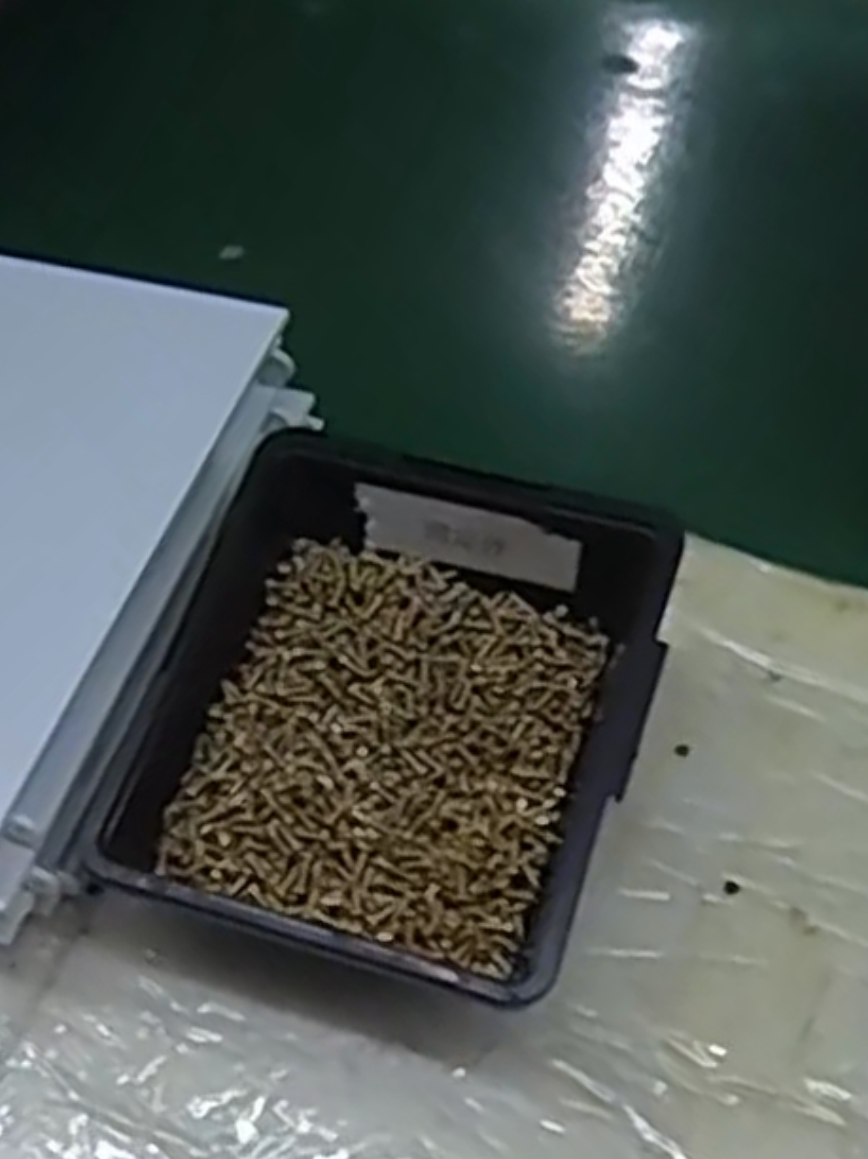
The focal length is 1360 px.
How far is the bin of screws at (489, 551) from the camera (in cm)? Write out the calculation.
Edges: (471, 470), (315, 953)
Actual size ≈ 13.9 cm
Apparent size = sqrt((471 - 315)^2 + (953 - 470)^2) = 508 px
Depth = focal length * actual size / apparent size = 1360 * 13.9 / 508 = 37.2 cm
